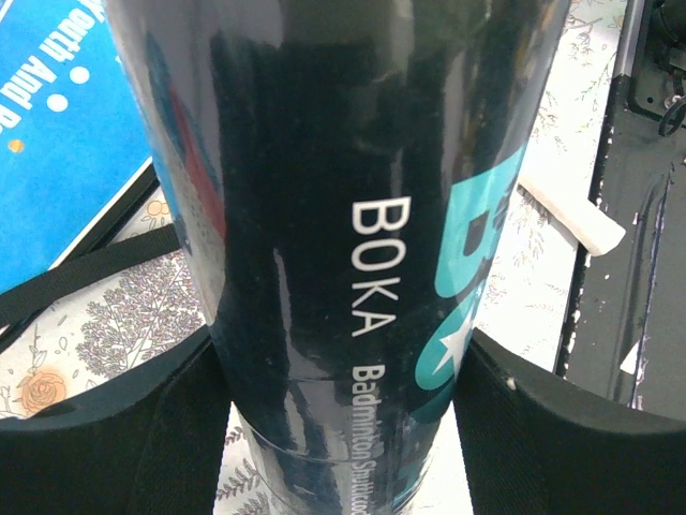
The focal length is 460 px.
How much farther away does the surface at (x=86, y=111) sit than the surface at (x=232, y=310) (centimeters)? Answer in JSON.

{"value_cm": 22.8}

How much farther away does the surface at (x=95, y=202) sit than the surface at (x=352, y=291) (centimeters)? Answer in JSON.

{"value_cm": 23.1}

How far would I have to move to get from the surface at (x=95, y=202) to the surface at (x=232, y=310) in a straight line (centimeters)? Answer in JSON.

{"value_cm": 26.5}

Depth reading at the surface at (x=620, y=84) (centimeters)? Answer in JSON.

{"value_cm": 40.7}

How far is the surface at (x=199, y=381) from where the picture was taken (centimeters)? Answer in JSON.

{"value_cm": 10.3}

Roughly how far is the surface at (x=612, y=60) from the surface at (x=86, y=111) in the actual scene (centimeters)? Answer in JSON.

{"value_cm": 43.6}

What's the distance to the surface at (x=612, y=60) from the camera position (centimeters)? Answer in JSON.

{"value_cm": 41.1}

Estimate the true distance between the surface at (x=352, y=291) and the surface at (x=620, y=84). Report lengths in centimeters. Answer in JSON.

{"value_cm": 44.7}

